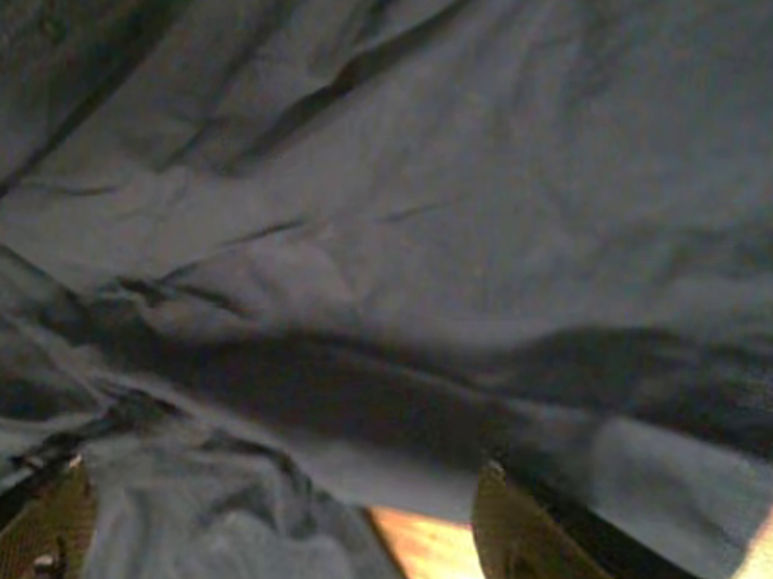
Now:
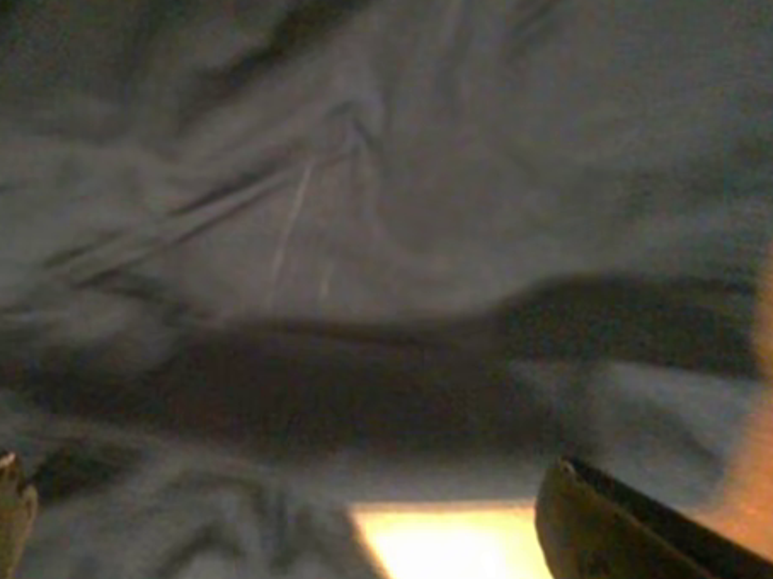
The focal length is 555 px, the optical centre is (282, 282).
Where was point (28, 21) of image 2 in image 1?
out of view
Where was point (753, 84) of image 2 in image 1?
out of view
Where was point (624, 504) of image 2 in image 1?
on the gripper
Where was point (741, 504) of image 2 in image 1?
out of view
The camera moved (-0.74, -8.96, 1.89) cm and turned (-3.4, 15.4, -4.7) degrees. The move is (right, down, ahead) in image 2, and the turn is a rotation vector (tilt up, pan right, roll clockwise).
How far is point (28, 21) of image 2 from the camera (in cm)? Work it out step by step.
Same point in image 1: out of view, so can't triangulate
Depth ≈ 20.8 cm
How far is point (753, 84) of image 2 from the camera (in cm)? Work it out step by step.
Same point in image 1: out of view, so can't triangulate
Depth ≈ 20.4 cm
